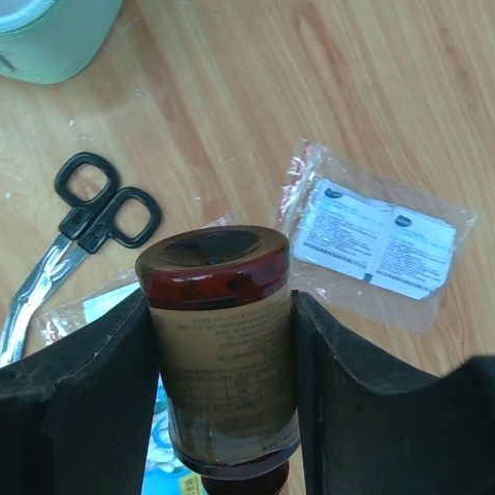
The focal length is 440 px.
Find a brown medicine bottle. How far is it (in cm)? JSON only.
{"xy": [215, 270], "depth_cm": 11.1}
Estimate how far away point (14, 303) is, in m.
0.25
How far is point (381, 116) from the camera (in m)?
0.27
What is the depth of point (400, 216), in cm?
27.3
